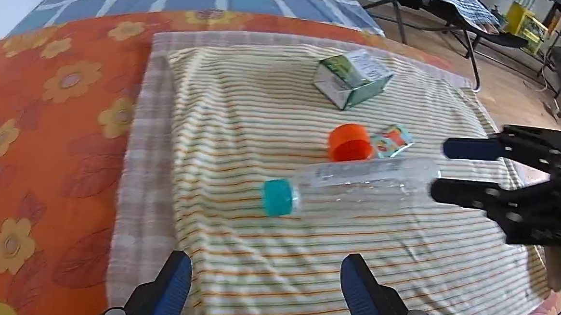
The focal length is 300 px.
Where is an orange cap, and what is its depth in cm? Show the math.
Pixel: (349, 140)
Endpoints: (348, 123), (350, 160)
Span in pixels = sqrt((350 - 348)^2 + (160 - 123)^2) = 37 px
Real span ≈ 3.8 cm
Distance from the camera = focal length * real span / span in pixels = 300 * 3.8 / 37 = 30.8 cm
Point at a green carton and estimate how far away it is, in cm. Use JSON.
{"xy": [352, 77], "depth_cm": 34.9}
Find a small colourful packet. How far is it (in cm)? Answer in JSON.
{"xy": [389, 142], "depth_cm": 34.3}
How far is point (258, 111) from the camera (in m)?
0.345
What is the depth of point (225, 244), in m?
0.246
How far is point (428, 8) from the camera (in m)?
0.868
